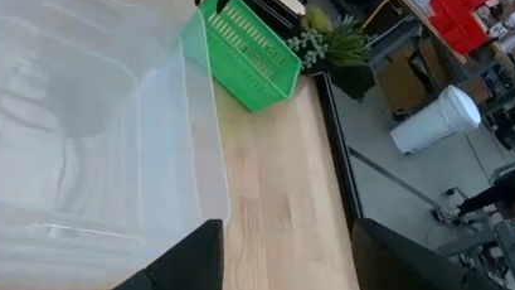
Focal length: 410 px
For the green basket near <251, 85>, what's the left/right correction for the gripper? 0.7 centimetres to the left
How far must the end effector move forward until its tips are level with the green basket near <251, 85>? 39.4 centimetres
